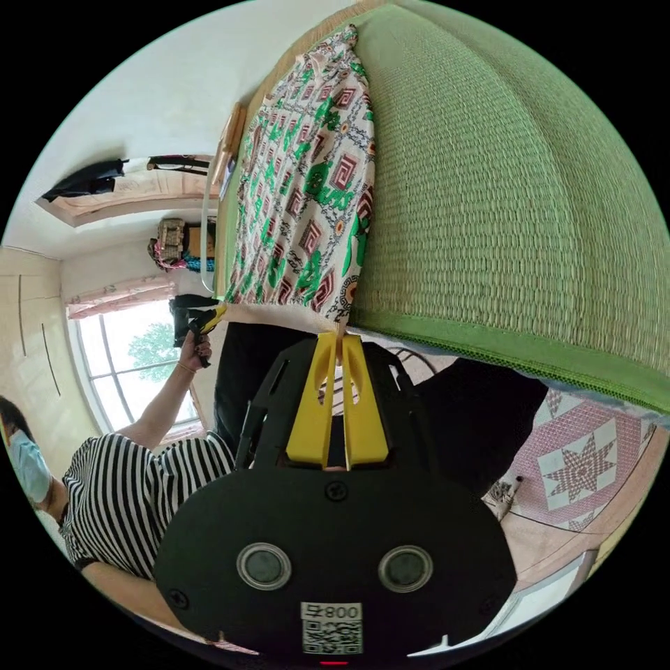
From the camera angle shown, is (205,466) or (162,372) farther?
(162,372)

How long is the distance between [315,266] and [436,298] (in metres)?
0.133

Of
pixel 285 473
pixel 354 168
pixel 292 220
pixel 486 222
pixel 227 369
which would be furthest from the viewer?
pixel 227 369

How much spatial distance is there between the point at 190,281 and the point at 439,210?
3.202m

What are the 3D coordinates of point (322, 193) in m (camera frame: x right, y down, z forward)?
(-0.017, -0.165, 0.185)

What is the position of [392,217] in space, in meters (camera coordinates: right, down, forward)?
(0.041, -0.092, 0.128)

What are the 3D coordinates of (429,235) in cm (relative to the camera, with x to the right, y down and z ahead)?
(6.0, -6.8, 10.9)

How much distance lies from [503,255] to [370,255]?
9.9 cm

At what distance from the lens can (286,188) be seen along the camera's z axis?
24.3 centimetres

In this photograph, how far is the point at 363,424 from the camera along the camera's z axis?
6.9cm

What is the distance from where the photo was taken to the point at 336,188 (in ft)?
0.551

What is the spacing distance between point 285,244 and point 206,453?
0.417m

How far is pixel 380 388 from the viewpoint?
0.267 ft

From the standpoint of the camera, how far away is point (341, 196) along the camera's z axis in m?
0.164

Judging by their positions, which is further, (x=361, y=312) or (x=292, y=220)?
(x=292, y=220)

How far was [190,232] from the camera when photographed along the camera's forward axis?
174.6cm

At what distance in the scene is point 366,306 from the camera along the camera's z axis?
0.161 metres

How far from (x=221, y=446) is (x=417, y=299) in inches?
17.95

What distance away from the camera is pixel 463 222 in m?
0.091

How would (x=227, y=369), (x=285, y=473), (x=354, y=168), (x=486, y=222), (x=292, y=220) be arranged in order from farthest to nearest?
(x=227, y=369) > (x=292, y=220) > (x=354, y=168) > (x=486, y=222) > (x=285, y=473)

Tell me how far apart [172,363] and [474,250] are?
3562 millimetres

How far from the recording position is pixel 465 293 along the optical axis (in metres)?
0.099

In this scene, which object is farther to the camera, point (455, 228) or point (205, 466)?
point (205, 466)
